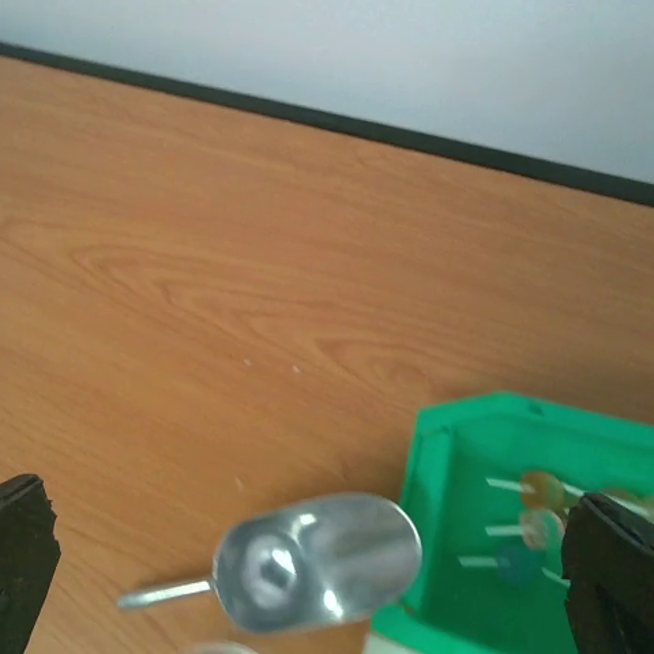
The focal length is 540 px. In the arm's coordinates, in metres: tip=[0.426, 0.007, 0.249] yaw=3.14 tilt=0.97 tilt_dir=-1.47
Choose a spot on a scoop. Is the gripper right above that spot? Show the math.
Scoop: at (320, 562)
Spot straight below the gripper: (369, 584)
Offset right in the image ≈ -0.027 m
Offset up in the image ≈ 0.012 m
Image right, in the arm's axes = (cos(yaw), sin(yaw)) = (cos(3.14), sin(3.14)) = (-1.000, 0.002)
Image up, in the arm's axes = (-sin(yaw), cos(yaw)) = (-0.002, -1.000)
Move = offset right * image right + offset up * image up = -0.027 * (-1.000, 0.002) + 0.012 * (-0.002, -1.000) = (0.027, -0.012) m
Target = tip + move = (0.426, 0.007) + (0.027, -0.012) = (0.453, -0.005) m
Length of the move = sqrt(0.027^2 + (-0.012)^2) = 0.030 m
Lined up (within 0.02 m)? 0.030 >= 0.02, so no
